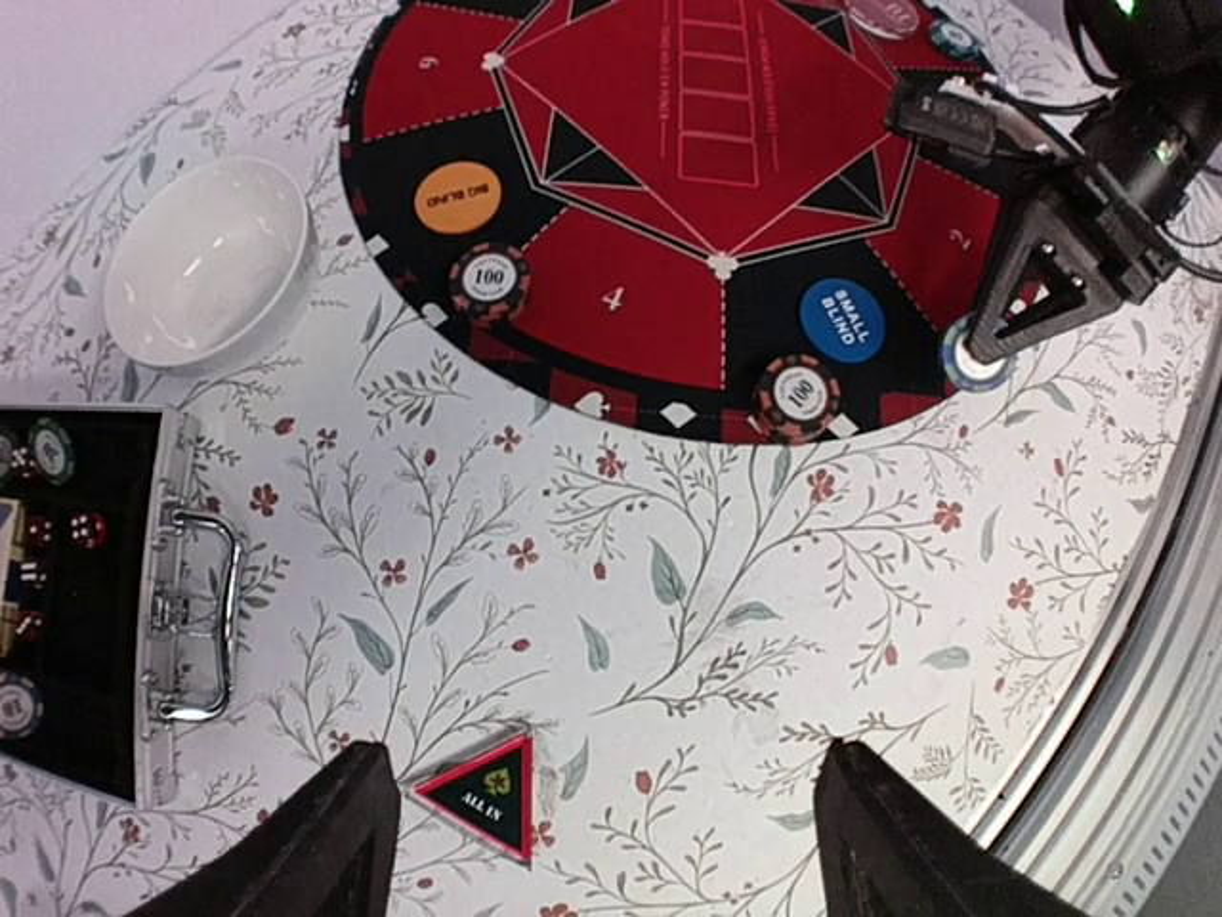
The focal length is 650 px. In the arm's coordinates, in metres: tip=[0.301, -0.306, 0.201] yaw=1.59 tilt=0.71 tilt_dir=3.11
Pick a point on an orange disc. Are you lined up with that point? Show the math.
Orange disc: at (461, 191)
Spot straight below the gripper: (588, 679)
Offset right in the picture ≈ -0.073 m
Offset up in the picture ≈ 0.251 m
Picture right, in the arm's axes = (cos(yaw), sin(yaw)) = (cos(1.59), sin(1.59)) = (-0.019, 1.000)
Picture up, in the arm's axes = (-sin(yaw), cos(yaw)) = (-1.000, -0.019)
Move = offset right × picture right + offset up × picture up = -0.073 × (-0.019, 1.000) + 0.251 × (-1.000, -0.019) = (-0.250, -0.078) m
New position = tip + move = (0.301, -0.306) + (-0.250, -0.078) = (0.051, -0.384) m
Distance to move = √((-0.250)² + (-0.078)²) = 0.262 m
Lined up (within 0.02 m)? 0.262 ≥ 0.02, so no
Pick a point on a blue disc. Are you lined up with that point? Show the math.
Blue disc: at (842, 316)
Spot straight below the gripper: (588, 679)
Offset right in the picture ≈ 0.132 m
Offset up in the picture ≈ 0.178 m
Picture right, in the arm's axes = (cos(yaw), sin(yaw)) = (cos(1.59), sin(1.59)) = (-0.019, 1.000)
Picture up, in the arm's axes = (-sin(yaw), cos(yaw)) = (-1.000, -0.019)
Move = offset right × picture right + offset up × picture up = 0.132 × (-0.019, 1.000) + 0.178 × (-1.000, -0.019) = (-0.181, 0.129) m
New position = tip + move = (0.301, -0.306) + (-0.181, 0.129) = (0.120, -0.177) m
Distance to move = √((-0.181)² + 0.129²) = 0.222 m
Lined up (within 0.02 m)? 0.222 ≥ 0.02, so no
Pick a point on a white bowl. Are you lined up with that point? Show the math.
White bowl: at (210, 277)
Spot straight below the gripper: (588, 679)
Offset right in the picture ≈ -0.204 m
Offset up in the picture ≈ 0.192 m
Picture right, in the arm's axes = (cos(yaw), sin(yaw)) = (cos(1.59), sin(1.59)) = (-0.019, 1.000)
Picture up, in the arm's axes = (-sin(yaw), cos(yaw)) = (-1.000, -0.019)
Move = offset right × picture right + offset up × picture up = -0.204 × (-0.019, 1.000) + 0.192 × (-1.000, -0.019) = (-0.188, -0.208) m
New position = tip + move = (0.301, -0.306) + (-0.188, -0.208) = (0.113, -0.514) m
Distance to move = √((-0.188)² + (-0.208)²) = 0.280 m
Lined up (within 0.02 m)? 0.280 ≥ 0.02, so no
